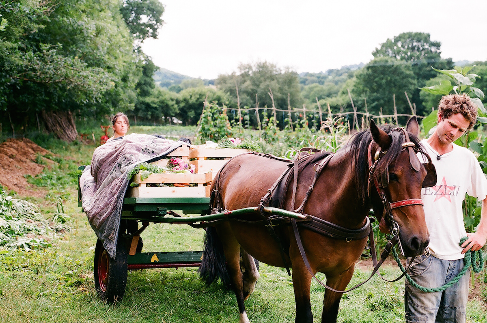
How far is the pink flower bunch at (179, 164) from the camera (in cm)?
410.2
